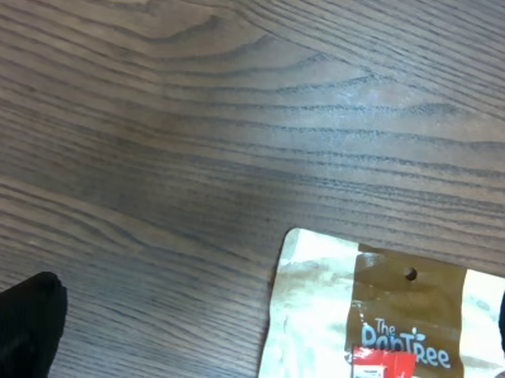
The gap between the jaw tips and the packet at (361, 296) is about 17 centimetres.
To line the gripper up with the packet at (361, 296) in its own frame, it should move 5 centimetres to the right and 11 centimetres down.
